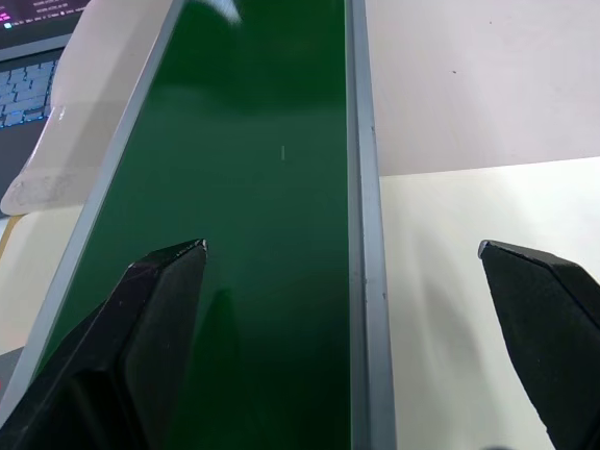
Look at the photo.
The point at x=108, y=329 appears at a camera distance of 6 centimetres.
In this image, the depth of the point at x=68, y=204 is roughly 21 centimetres.
The camera sees the point at x=444, y=320 at a depth of 14 centimetres.
From the lens, the point at x=215, y=306 is about 10 centimetres away.
